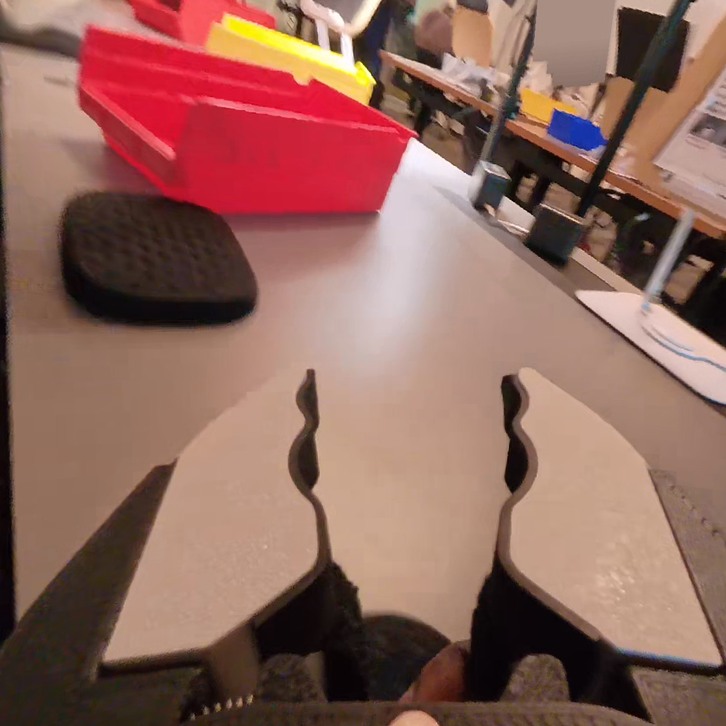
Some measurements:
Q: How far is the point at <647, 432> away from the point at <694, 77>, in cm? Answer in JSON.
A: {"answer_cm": 43.2}
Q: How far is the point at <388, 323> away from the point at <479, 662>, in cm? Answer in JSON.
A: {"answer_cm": 29.0}
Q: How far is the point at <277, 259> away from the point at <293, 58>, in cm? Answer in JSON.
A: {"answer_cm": 64.9}
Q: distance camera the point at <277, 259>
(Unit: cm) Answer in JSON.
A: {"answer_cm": 48.5}
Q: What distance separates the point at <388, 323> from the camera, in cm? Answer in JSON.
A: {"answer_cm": 44.0}
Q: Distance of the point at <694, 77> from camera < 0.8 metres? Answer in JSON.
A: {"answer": true}
